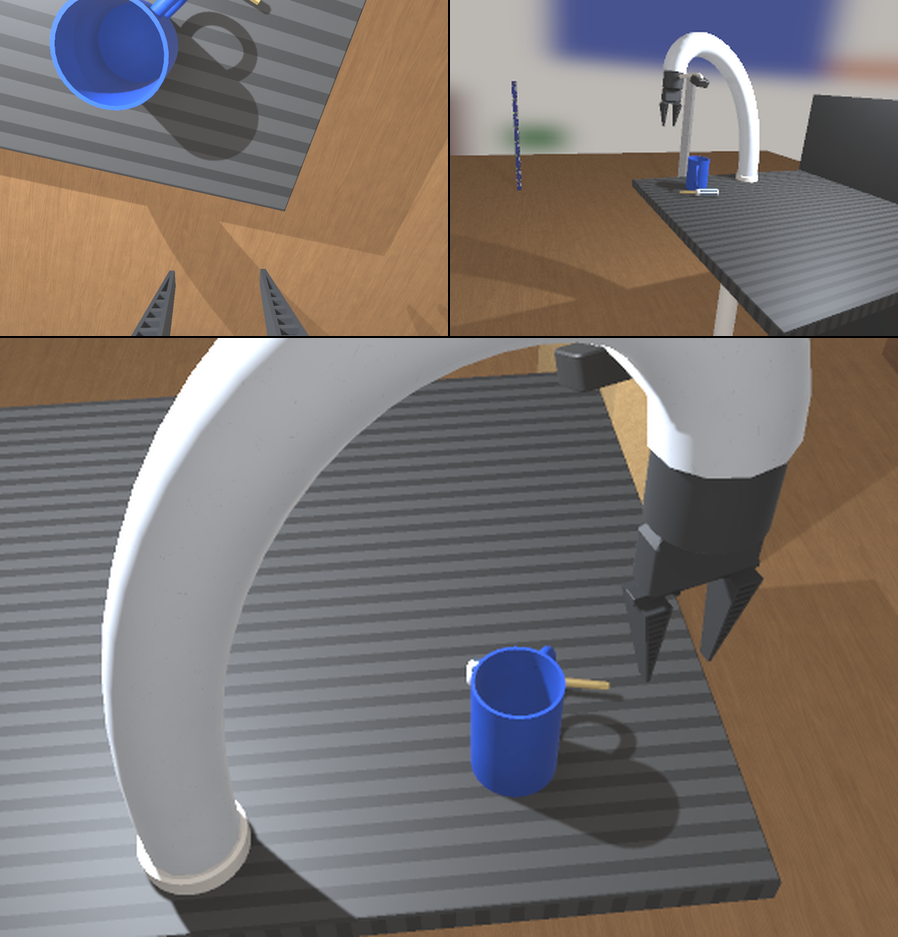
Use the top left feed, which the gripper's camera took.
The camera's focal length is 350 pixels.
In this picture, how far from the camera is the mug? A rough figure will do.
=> About 13 inches.
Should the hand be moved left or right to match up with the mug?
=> Hmm, left.
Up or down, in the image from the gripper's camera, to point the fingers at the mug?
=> The gripper should go up.
